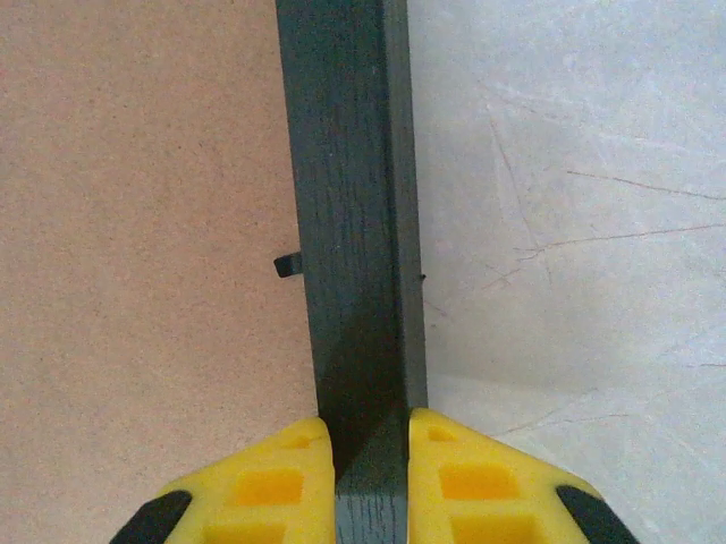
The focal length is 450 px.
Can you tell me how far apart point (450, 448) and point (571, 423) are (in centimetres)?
4.2

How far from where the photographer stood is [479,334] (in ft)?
0.336

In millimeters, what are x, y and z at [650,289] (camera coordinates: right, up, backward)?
(60, -3, -90)

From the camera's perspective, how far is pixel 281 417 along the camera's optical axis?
122 mm

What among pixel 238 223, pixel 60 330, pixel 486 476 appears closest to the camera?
pixel 486 476

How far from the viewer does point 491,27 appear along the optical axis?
8.8 cm

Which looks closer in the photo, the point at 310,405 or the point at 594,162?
the point at 594,162

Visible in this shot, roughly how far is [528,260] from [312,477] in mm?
62

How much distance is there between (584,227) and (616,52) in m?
0.033

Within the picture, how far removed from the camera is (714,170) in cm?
8.3

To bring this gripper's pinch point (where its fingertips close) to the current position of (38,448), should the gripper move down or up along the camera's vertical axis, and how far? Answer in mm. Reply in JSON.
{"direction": "down", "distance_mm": 26}

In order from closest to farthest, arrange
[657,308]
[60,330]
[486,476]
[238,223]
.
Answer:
[486,476] → [657,308] → [238,223] → [60,330]

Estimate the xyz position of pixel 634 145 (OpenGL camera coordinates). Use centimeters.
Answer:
(5.4, 2.5, -8.6)

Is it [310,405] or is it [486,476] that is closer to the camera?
[486,476]

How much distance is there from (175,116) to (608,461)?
0.132 meters

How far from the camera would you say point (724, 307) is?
0.287 feet

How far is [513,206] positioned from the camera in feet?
0.310

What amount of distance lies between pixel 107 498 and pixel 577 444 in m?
0.149

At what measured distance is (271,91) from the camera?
104 mm

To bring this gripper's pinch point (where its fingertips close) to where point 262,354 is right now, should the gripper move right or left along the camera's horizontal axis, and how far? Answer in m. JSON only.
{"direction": "left", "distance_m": 0.027}

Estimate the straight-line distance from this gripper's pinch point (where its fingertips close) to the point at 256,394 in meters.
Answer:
0.042

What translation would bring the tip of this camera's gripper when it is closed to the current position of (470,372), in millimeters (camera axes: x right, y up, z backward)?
(25, 12, -12)

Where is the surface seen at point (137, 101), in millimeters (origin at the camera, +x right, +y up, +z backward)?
(-57, 44, -114)

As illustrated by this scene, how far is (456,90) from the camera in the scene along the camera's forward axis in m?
0.093

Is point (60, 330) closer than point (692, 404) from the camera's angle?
No

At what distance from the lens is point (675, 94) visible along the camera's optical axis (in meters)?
0.082

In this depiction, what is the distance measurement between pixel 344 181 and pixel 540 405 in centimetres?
6.8
